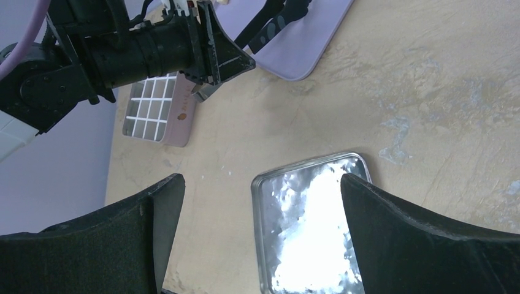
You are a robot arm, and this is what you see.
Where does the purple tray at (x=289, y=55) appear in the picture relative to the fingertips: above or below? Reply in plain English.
In the picture, the purple tray at (x=289, y=55) is above the fingertips.
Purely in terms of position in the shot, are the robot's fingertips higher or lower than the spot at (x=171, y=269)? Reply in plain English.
In the shot, the robot's fingertips appear higher than the spot at (x=171, y=269).
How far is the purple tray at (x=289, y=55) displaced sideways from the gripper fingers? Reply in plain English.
The lateral shift required before the jaws line up with the purple tray at (x=289, y=55) is 4.2 centimetres right.
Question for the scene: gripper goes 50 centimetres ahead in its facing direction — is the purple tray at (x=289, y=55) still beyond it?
No.
